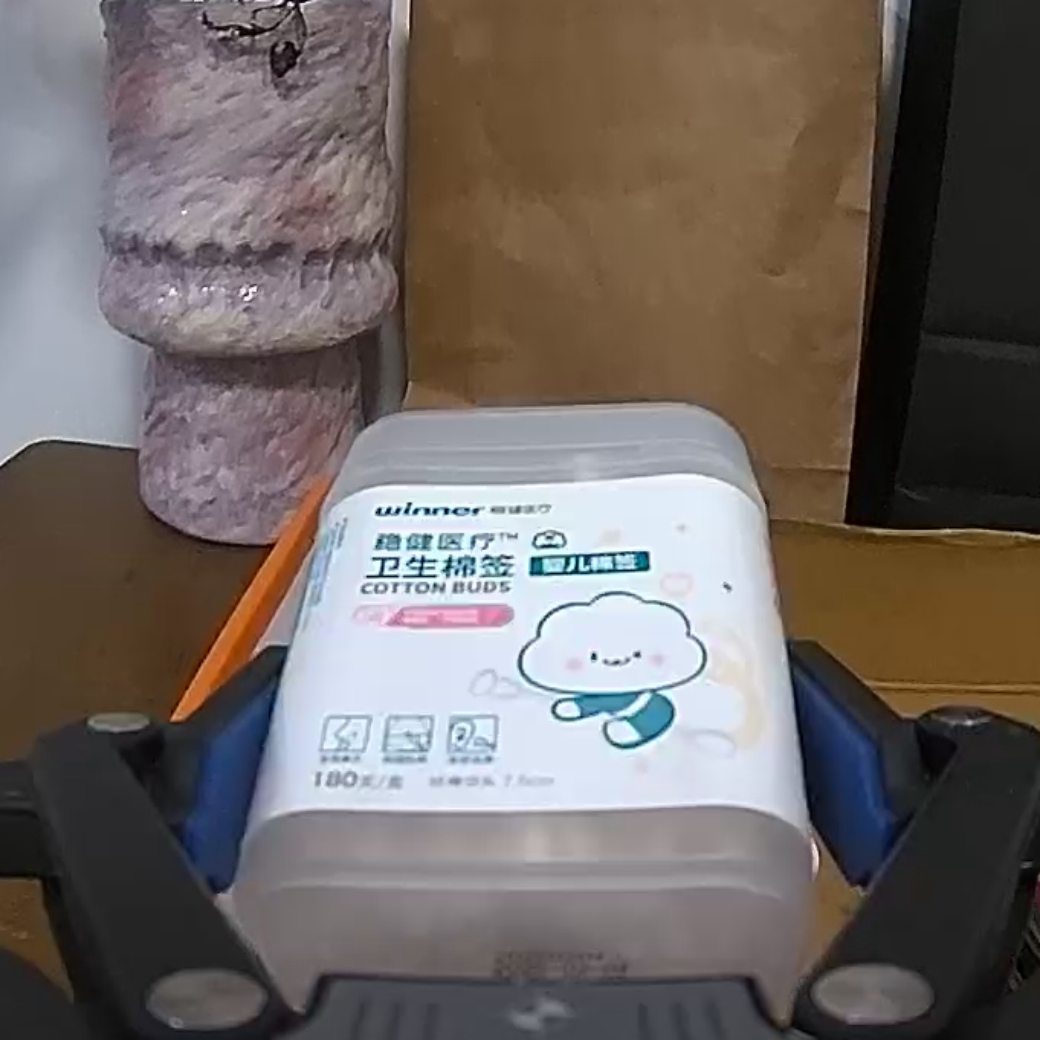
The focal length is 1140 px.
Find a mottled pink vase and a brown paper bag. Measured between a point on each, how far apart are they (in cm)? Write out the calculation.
Mottled pink vase: at (248, 266), depth ≈ 44.3 cm
Brown paper bag: at (639, 141), depth ≈ 46.9 cm
Offset in the image plane ≈ 16.7 cm
Depth offset = 46.9 - 44.3 = 2.6 cm
Distance = √(offset in the image plane² + depth offset²) = √(16.7² + 2.6²) = 16.9 cm
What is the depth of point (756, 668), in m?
0.119
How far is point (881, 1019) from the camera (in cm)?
5.7
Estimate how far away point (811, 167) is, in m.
0.462
